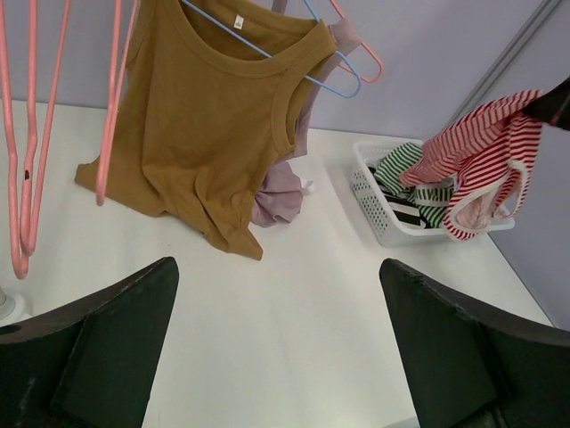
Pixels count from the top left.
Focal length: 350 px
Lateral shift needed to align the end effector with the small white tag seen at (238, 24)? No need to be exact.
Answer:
Left: 7 cm
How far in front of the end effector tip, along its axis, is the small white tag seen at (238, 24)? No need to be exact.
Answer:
Around 43 cm
